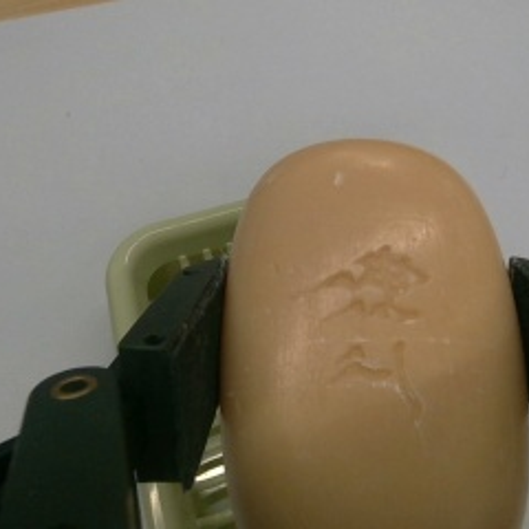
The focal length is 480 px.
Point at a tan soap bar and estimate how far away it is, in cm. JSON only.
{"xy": [373, 400], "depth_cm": 7.4}
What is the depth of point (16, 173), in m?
0.221
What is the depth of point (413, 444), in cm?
7.2
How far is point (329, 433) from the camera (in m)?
0.073
